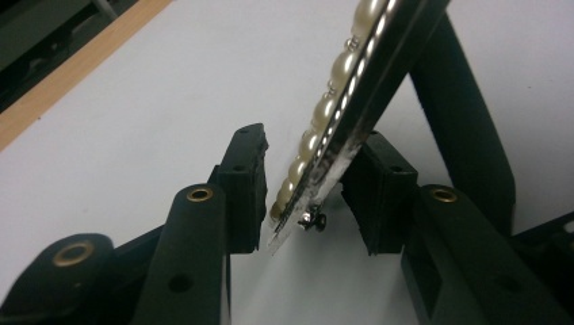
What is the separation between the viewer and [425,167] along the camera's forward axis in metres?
0.174

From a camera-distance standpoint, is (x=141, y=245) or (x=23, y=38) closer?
(x=141, y=245)

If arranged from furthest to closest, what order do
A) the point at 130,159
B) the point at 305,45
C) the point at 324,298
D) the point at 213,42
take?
the point at 213,42, the point at 305,45, the point at 130,159, the point at 324,298

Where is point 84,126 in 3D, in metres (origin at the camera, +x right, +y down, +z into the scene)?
(-0.176, -0.031, 0.254)

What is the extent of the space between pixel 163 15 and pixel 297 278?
33.2 centimetres

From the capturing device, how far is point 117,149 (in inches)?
9.08

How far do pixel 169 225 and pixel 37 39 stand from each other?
1.798m

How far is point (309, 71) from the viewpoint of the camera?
0.240m

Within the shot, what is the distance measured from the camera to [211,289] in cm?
5.2

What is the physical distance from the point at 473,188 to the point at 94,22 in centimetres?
194.7

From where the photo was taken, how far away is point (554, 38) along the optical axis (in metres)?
0.210

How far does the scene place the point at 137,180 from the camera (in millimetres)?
210

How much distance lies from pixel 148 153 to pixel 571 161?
0.880ft

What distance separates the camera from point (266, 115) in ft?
0.725

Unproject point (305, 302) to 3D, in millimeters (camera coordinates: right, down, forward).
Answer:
(9, 70, 146)

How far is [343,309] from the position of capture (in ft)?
0.465

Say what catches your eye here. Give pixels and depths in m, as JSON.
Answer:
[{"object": "pearl hair clip", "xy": [325, 127], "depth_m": 0.071}]

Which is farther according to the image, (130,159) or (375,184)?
(130,159)
